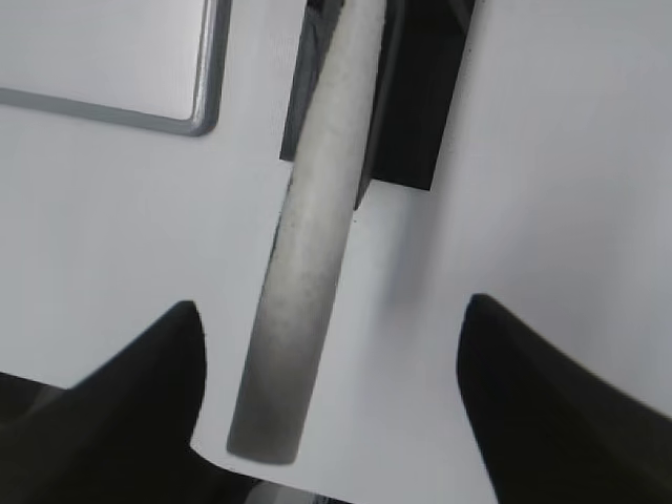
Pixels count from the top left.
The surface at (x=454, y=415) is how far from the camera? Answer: It's roughly 28.2 centimetres from the lens.
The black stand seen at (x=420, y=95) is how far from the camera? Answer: It's roughly 24.7 centimetres from the lens.
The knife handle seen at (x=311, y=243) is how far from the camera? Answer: It's roughly 12.2 centimetres from the lens.
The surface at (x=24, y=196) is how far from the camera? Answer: It's roughly 28.4 centimetres from the lens.
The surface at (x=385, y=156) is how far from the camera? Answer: It's roughly 25.5 centimetres from the lens.
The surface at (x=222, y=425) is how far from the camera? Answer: It's roughly 29.9 centimetres from the lens.
